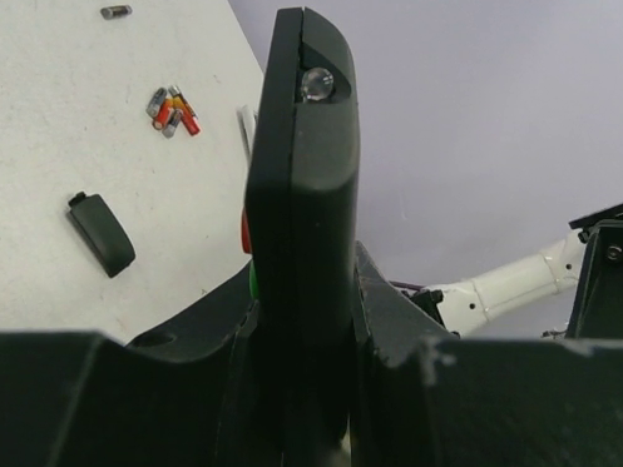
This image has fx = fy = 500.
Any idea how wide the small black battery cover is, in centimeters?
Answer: Something like 2.5 centimetres.
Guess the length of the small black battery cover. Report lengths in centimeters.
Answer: Probably 6.0 centimetres.
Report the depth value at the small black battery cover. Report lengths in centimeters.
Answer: The camera is 33.4 centimetres from the small black battery cover.
